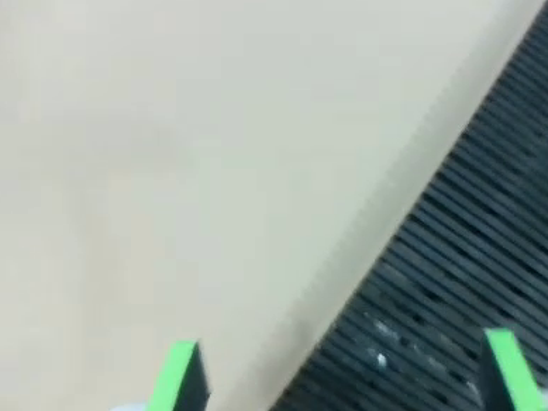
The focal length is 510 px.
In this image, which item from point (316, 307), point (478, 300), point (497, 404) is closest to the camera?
point (497, 404)

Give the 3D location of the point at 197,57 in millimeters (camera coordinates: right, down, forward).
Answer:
(-54, -101, 338)

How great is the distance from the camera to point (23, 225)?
333 mm

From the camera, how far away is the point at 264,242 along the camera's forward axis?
312mm

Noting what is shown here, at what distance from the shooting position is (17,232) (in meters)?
0.332

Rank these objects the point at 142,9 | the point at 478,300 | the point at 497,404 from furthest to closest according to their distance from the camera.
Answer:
the point at 142,9, the point at 478,300, the point at 497,404

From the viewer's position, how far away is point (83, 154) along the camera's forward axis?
0.336m

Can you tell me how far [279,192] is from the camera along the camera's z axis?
1.038 ft

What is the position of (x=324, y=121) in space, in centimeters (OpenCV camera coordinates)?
(3.2, -5.4, 32.1)

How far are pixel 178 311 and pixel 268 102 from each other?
146 millimetres

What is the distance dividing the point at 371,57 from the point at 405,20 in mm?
39

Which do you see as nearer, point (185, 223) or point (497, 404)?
point (497, 404)

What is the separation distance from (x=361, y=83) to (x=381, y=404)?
20.1 cm

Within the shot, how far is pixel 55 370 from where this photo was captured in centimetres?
31.4

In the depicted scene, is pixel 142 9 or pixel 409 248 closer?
pixel 409 248

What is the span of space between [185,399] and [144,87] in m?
0.261

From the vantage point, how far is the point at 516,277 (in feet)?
0.891

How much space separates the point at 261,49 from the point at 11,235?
21.9cm

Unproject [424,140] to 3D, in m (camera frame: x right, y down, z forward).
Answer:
(0.095, -0.042, 0.312)

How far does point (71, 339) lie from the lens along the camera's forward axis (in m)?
0.316

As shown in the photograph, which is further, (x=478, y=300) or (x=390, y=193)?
(x=390, y=193)

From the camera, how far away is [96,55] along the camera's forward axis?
34.8cm

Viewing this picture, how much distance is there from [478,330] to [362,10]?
224 millimetres
